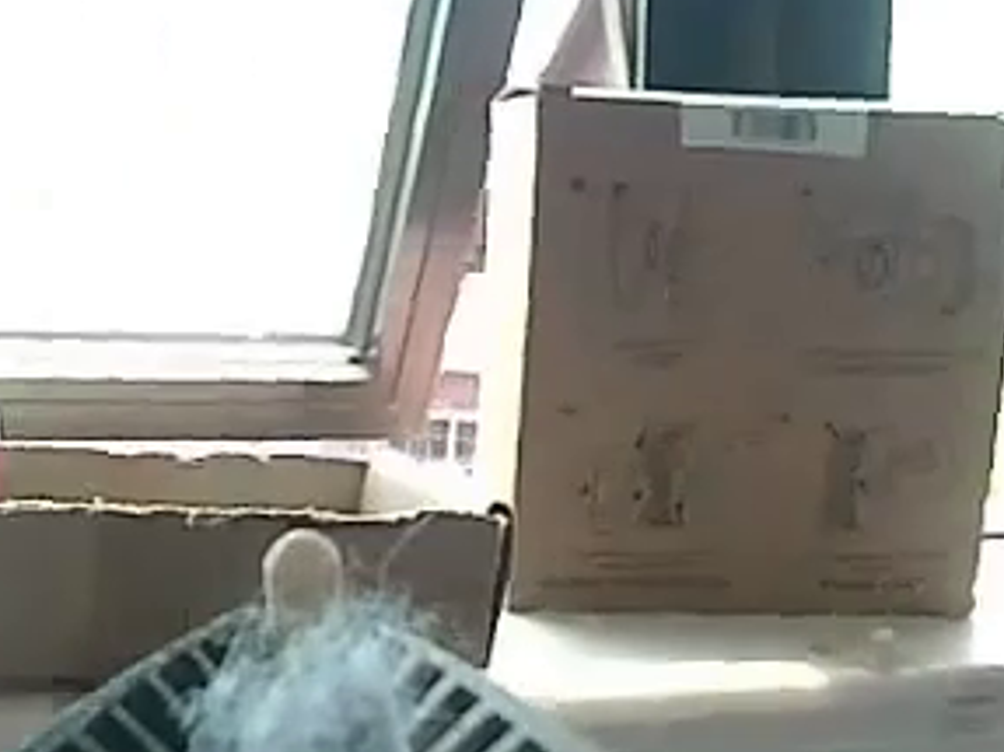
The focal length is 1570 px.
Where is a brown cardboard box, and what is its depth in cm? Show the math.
Location: (746, 292)
Opposite edges: (732, 611), (759, 104)
Apparent span = sqrt((759 - 732)**2 + (611 - 104)**2) = 508 px
Real span ~ 18.3 cm
Depth = focal length * real span / apparent span = 1570 * 18.3 / 508 = 56.6 cm
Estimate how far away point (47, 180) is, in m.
0.832
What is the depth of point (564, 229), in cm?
55.1
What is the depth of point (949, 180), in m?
0.570
